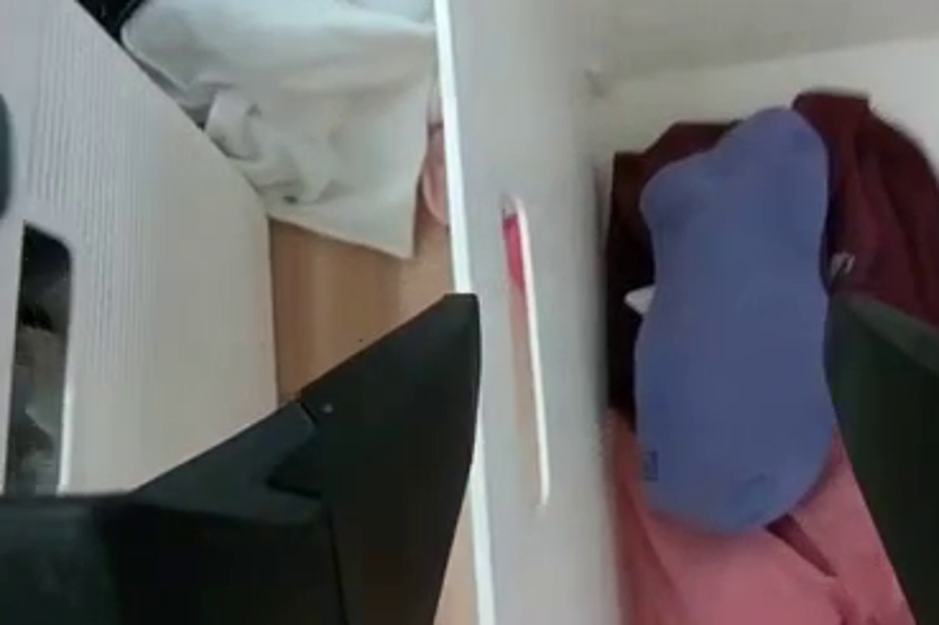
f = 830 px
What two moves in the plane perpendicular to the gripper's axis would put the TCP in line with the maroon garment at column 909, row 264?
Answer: right: 5.0 inches and down: 3.4 inches
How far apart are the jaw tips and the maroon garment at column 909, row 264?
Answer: ~10.4 inches
